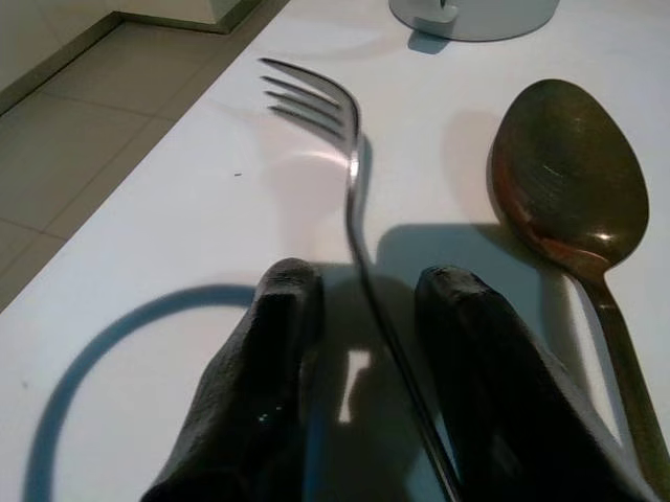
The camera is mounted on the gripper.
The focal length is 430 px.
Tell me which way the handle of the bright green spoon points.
The spoon is dark brownish, not green; its handle points toward the bottom right.

Which one's nearer, the silver fork at (351,178) or the dark spoon at (565,173)?
The dark spoon

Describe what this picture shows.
Two dark gripper fingers reach over a white surface on either side of a silver fork, with a dark brownish spoon to the right and a tiled floor at the upper left.

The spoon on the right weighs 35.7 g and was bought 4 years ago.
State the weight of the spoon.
The spoon weighs 35.7 g.

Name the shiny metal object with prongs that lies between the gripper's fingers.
A fork

distance from camera to the point at (653,332)? Round it.
Approximately 10 cm

